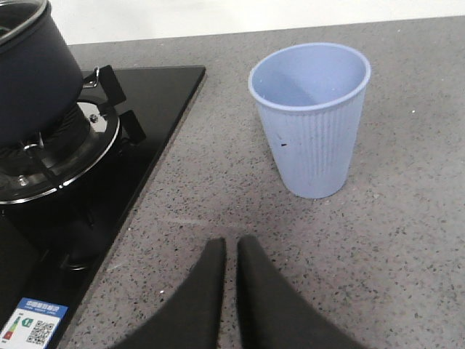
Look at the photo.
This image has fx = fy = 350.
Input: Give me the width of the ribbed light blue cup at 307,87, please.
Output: About 7.4 centimeters, judging by the image.
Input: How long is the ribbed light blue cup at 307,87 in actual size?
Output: It comes to about 11.8 centimeters.
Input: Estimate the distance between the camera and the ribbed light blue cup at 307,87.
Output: It's 29.9 centimeters away.
